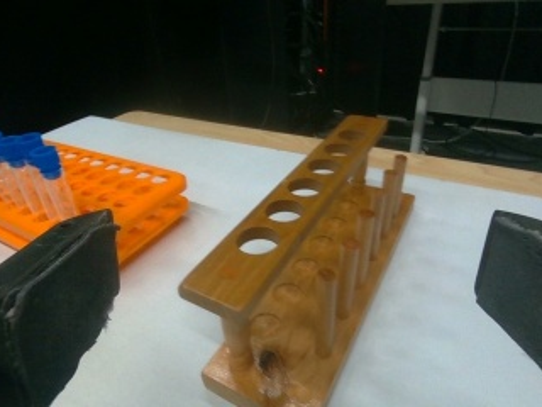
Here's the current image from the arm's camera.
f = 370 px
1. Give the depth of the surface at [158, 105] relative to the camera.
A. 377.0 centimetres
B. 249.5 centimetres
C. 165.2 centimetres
C
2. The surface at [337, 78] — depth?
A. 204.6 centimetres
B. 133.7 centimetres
A
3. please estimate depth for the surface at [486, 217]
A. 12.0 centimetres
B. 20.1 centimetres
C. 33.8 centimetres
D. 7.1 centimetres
C
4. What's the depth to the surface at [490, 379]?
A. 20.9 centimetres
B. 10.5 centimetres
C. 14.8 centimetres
A
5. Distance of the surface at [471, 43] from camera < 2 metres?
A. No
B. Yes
B
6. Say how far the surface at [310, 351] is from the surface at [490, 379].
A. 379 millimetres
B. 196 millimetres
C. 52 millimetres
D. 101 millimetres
D
